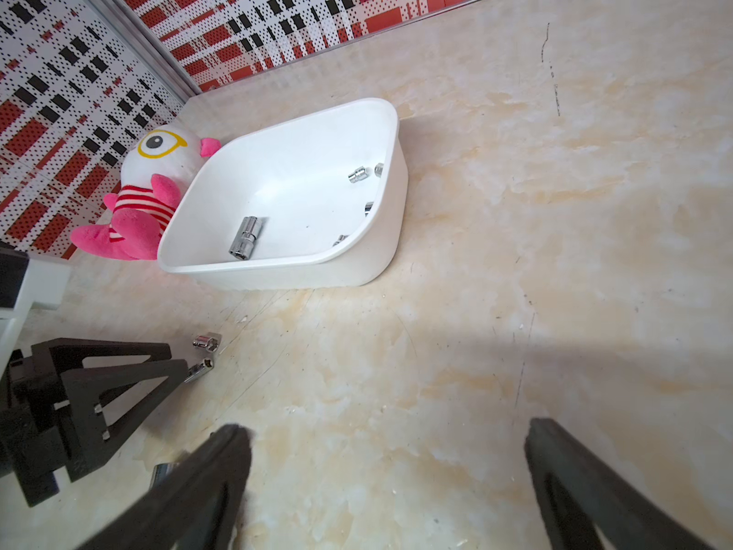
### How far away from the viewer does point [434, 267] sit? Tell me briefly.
25.0cm from the camera.

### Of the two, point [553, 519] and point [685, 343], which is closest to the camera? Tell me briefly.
Should be point [553, 519].

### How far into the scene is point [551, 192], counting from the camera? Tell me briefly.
Looks like 23.7cm.

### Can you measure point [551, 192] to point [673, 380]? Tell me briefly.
They're about 14.1cm apart.

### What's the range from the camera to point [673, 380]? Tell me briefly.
Looks like 15.6cm.

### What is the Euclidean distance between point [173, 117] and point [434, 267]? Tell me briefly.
Approximately 82.6cm.

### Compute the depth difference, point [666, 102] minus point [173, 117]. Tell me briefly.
Something like -54.9cm.

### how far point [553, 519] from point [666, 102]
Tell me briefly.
Around 30.7cm.

